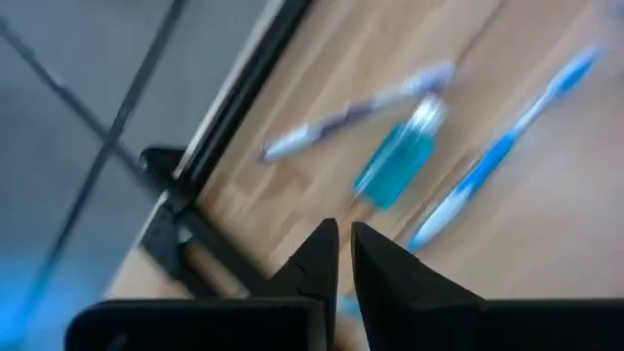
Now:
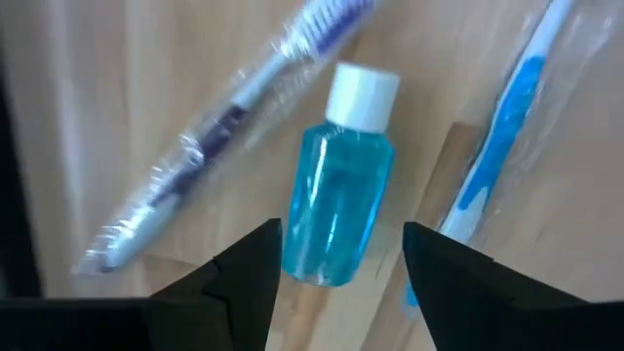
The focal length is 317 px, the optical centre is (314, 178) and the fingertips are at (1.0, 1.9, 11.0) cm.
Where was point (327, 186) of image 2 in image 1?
[395, 152]
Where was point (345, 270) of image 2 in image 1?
[384, 203]
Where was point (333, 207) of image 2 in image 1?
[393, 164]
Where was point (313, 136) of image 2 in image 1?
[399, 128]
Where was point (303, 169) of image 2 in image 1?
[388, 142]
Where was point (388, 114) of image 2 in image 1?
[437, 129]
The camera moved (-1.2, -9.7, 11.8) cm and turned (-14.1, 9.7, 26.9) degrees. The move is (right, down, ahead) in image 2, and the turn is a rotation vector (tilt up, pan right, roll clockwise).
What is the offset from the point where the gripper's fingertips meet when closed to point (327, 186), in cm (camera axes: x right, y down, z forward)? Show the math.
Same point in image 1: (395, 152)
Lens distortion: small
Without the rotation = (395, 152) rotated by (14.1, -9.7, -26.9) degrees = (305, 51)
Parallax in y = 51 - 186 = -135 px
Pixels from centre = 51 - 178 = -127 px
Depth = (focal length * move down - pixels from centre * move ahead) / parallax = (317 * (-9.7) - (-127) * 11.8) / (-135) = (-3074.9 - (-1498.6)) / (-135) = -1576.3 / (-135) = 11.7 cm
Right of the camera = (x - centre x) * depth / focal length = (327 - 314) * 11.7 / 317 = 0.5 cm
Down from the camera = (y - centre y) * depth / focal length = (186 - 178) * 11.7 / 317 = 0.3 cm
From the fingertips = (right, down, depth) - fingertips = (0.5, 0.3, 11.7) - (1.0, 1.9, 11.0) = (-0.5, -1.6, 0.7) cm
Between the fingers? maybe
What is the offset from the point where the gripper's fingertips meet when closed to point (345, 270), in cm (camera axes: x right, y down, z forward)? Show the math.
Same point in image 1: (384, 203)
Lens distortion: small
Without the rotation = (384, 203) rotated by (14.1, -9.7, -26.9) degrees = (317, 105)
Parallax in y = 105 - 270 = -165 px
Pixels from centre = 105 - 178 = -73 px
Depth = (focal length * move down - pixels from centre * move ahead) / parallax = (317 * (-9.7) - (-73) * 11.8) / (-165) = (-3074.9 - (-861.4)) / (-165) = -2213.5 / (-165) = 13.4 cm
Right of the camera = (x - centre x) * depth / focal length = (345 - 314) * 13.4 / 317 = 1.3 cm
Down from the camera = (y - centre y) * depth / focal length = (270 - 178) * 13.4 / 317 = 3.9 cm
From the fingertips = (right, down, depth) - fingertips = (1.3, 3.9, 13.4) - (1.0, 1.9, 11.0) = (0.3, 2.0, 2.4) cm
Between the fingers? no
